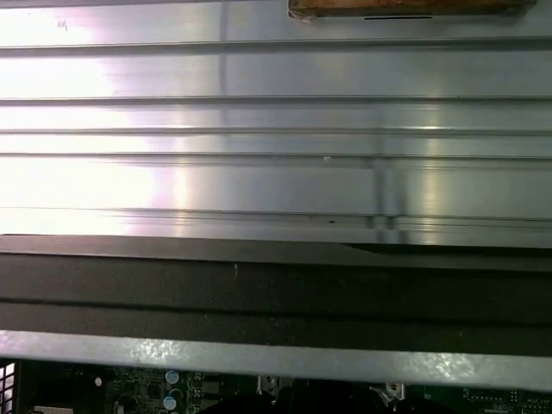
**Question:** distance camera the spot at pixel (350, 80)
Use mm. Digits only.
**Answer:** 212

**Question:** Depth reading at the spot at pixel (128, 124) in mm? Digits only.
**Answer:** 223

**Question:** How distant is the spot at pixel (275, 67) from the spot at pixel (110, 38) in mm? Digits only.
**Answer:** 108

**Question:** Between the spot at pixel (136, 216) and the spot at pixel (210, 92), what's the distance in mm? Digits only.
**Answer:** 96

